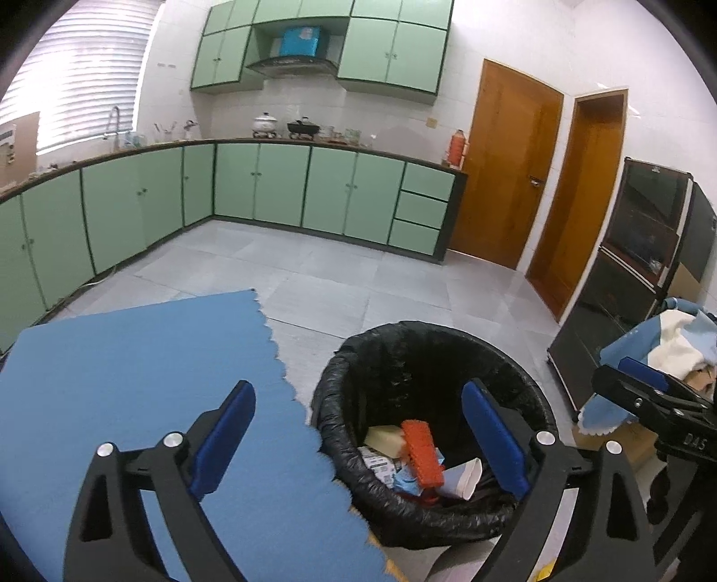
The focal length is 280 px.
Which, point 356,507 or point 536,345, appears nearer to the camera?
point 356,507

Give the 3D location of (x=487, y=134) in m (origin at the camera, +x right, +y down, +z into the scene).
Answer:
(1.142, -1.499, 1.885)

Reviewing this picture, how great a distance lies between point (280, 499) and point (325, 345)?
3.093 feet

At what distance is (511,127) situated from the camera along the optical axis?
179.3cm

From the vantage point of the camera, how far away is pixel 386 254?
2.095 meters

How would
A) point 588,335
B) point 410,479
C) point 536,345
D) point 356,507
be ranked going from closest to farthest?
point 356,507, point 410,479, point 588,335, point 536,345

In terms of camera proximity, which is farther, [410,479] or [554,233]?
[554,233]

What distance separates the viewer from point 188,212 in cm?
185.7

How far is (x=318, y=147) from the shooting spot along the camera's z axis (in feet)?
5.873

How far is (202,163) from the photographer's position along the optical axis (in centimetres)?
180.5

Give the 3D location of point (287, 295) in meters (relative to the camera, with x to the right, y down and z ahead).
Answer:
(-0.374, -0.047, 1.400)

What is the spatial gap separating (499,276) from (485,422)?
244.5 centimetres

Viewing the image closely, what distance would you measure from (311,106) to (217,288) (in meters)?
1.893

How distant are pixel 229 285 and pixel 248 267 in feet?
0.801

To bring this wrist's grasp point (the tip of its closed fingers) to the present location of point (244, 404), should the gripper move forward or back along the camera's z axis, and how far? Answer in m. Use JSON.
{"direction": "back", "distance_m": 0.030}

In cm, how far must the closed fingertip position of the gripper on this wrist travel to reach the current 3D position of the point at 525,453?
8.6

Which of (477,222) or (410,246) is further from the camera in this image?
(477,222)

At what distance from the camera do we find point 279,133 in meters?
2.142

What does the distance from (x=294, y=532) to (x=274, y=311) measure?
1.161 metres

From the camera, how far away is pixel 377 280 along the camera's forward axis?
67.15 inches

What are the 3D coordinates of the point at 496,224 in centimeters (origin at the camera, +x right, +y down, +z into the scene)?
(130.6, -75.3, 229.1)

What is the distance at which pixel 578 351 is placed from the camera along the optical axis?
0.988 metres

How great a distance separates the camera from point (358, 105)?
1.965 meters

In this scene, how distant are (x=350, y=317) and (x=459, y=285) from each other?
0.952 meters

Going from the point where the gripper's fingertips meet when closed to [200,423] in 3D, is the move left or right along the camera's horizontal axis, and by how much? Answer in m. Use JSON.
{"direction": "left", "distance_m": 0.054}

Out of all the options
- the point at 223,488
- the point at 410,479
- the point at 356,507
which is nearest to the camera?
the point at 223,488

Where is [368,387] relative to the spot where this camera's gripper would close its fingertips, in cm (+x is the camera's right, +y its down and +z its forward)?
(1.5, 9.1, 27.2)
